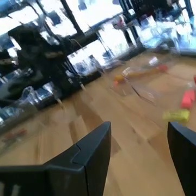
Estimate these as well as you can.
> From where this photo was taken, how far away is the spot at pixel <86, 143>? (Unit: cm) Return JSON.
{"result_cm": 7.5}
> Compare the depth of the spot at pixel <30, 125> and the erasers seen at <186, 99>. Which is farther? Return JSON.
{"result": "spot at pixel <30, 125>"}
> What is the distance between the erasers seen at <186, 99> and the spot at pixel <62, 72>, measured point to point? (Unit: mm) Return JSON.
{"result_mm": 499}
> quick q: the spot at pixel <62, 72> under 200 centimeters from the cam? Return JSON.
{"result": true}
